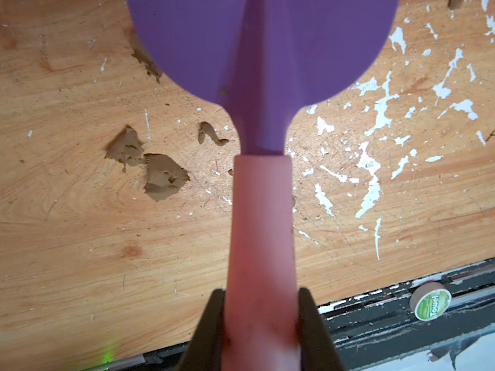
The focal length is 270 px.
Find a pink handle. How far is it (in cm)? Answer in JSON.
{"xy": [261, 345], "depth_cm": 6.2}
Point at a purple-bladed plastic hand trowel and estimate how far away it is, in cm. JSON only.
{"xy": [264, 12], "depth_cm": 7.5}
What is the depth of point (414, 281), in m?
0.302
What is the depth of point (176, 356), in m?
0.278
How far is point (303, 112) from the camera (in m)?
0.206
